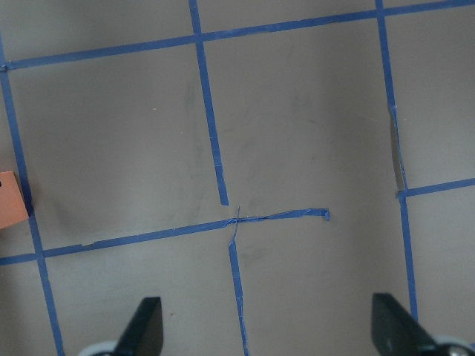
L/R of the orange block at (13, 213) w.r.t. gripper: left
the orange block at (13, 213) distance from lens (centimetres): 40.7
